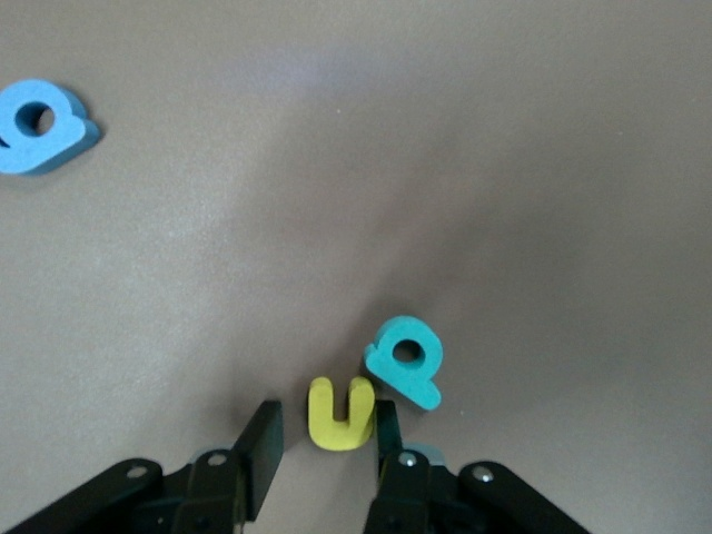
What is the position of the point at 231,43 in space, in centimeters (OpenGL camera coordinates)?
(-4.3, 7.6, -14.4)

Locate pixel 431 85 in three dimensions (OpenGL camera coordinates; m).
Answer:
(0.025, 0.064, -0.150)

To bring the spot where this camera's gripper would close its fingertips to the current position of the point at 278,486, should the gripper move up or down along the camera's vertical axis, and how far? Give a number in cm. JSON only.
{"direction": "down", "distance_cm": 2.2}

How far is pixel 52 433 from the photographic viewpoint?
151 millimetres

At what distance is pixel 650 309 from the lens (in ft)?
0.544

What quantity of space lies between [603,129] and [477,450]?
0.424ft

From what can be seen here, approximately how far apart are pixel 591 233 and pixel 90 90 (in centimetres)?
18.3

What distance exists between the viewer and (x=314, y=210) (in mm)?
151

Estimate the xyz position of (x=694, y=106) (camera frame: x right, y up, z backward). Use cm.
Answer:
(12.5, 6.1, -15.9)

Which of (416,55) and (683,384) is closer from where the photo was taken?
(416,55)

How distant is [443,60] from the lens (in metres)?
0.150

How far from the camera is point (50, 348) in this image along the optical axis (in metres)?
0.148

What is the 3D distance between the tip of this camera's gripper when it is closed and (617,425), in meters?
0.114

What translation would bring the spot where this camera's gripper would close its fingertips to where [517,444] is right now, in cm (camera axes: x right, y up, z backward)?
(7.3, -0.9, -0.3)

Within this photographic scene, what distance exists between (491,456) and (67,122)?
0.188 metres

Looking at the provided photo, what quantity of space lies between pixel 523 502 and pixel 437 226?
9.0 centimetres

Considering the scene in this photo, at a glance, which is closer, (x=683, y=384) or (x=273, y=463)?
(x=273, y=463)

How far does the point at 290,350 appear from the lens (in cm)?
15.5

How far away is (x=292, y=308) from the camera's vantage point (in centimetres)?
15.4

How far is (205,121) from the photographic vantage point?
145mm

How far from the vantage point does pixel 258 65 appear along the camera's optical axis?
145 millimetres

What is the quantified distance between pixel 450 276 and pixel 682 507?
0.139 metres

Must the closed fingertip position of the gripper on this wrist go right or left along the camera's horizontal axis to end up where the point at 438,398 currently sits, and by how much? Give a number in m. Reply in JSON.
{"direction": "right", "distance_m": 0.039}

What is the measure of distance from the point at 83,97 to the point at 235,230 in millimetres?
65
